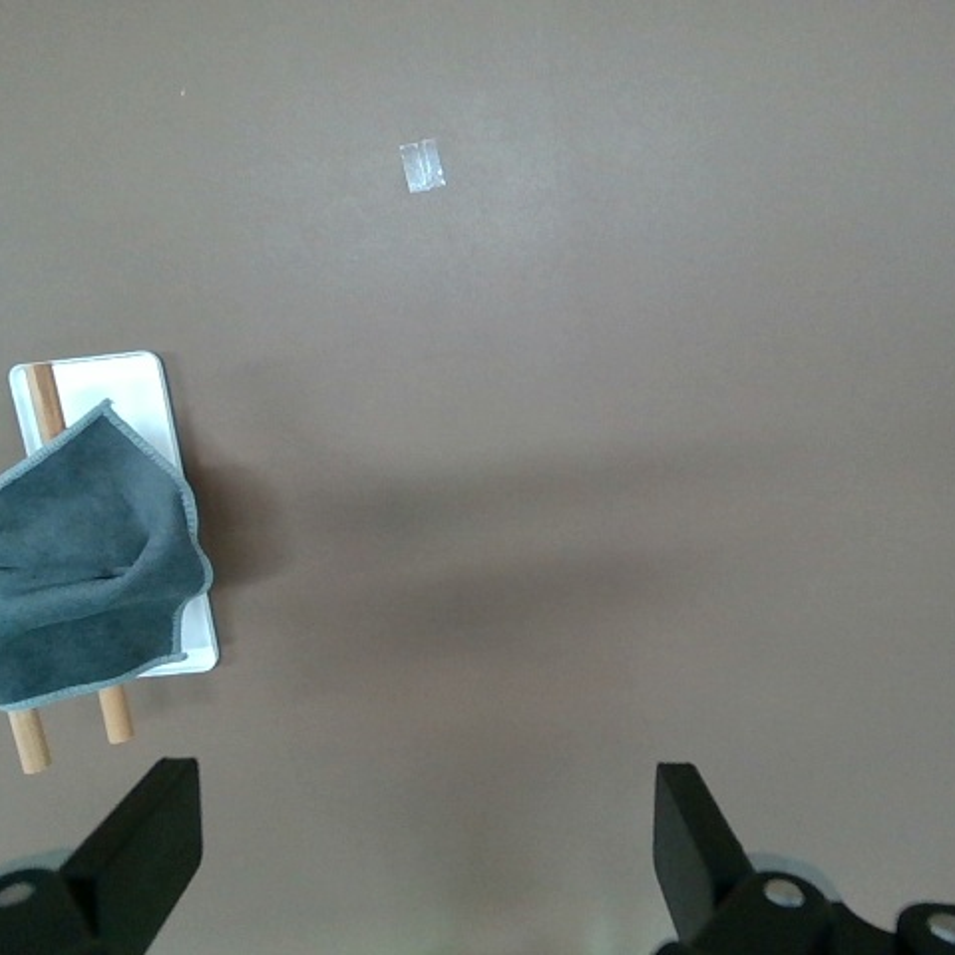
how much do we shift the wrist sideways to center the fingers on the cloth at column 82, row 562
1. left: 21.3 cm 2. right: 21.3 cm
1.
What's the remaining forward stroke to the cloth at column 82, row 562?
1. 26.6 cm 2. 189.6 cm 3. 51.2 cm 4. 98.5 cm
1.
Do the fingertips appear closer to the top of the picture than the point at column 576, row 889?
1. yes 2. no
1.
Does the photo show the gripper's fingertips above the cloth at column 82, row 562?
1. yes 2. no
2.
